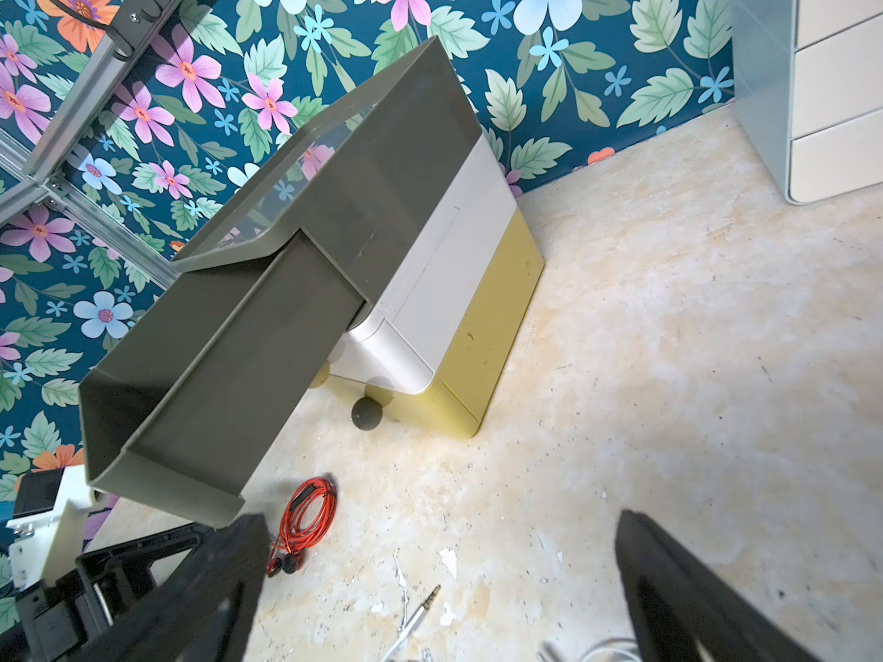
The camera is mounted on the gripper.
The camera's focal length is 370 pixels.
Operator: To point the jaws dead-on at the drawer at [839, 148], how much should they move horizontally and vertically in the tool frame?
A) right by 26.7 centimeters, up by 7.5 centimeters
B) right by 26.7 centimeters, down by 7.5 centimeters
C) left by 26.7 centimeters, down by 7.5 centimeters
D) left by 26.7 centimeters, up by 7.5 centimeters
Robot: A) right by 26.7 centimeters, up by 7.5 centimeters
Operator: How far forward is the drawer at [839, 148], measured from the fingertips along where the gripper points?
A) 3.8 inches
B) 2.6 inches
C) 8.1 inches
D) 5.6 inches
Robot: C) 8.1 inches
